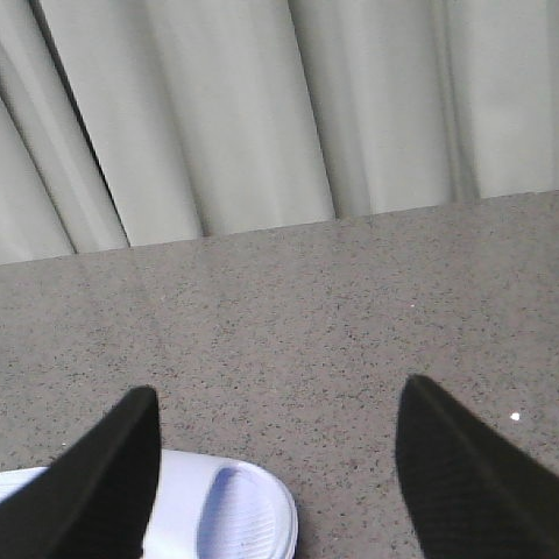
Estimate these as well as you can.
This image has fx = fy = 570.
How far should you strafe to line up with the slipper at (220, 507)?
From here, 33 mm left.
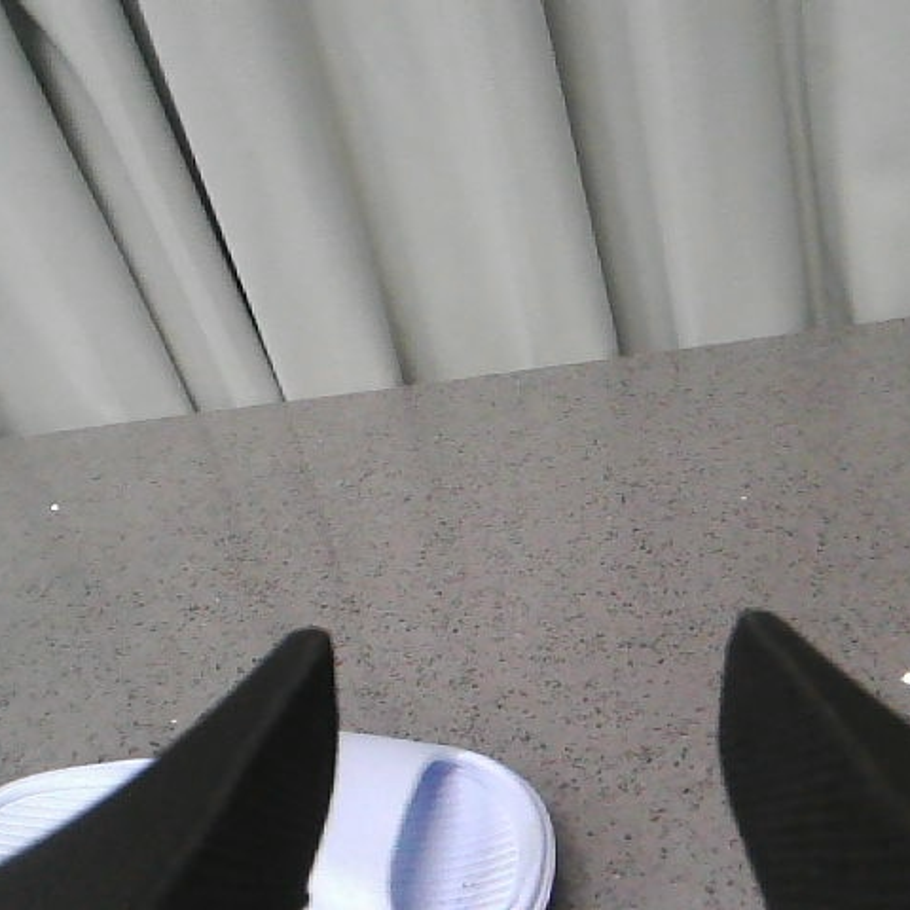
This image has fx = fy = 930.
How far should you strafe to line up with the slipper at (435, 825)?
From here, 33 mm left.
